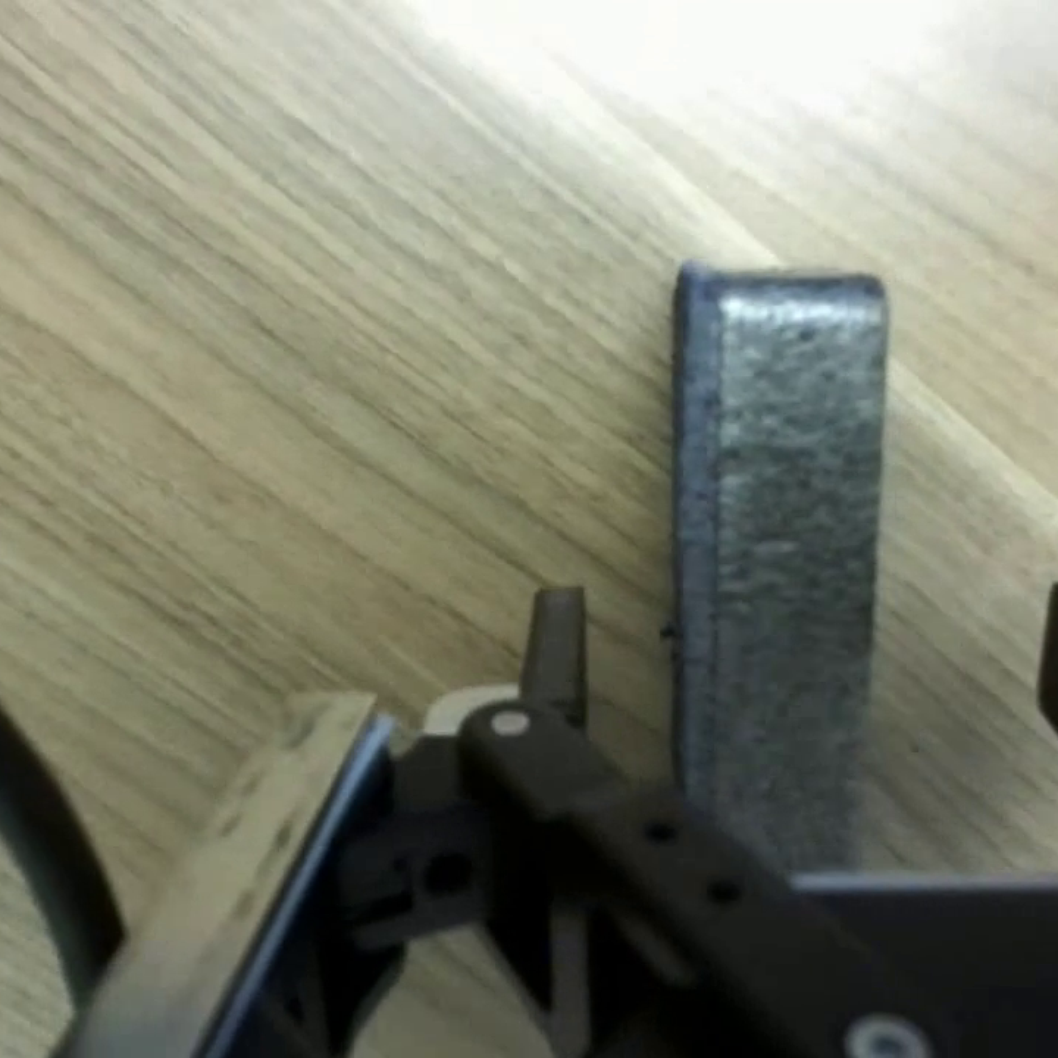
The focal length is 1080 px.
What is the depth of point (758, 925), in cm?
8.2
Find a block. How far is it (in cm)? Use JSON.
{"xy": [791, 544], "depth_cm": 17.2}
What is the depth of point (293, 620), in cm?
21.8
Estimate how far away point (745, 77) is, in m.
0.19
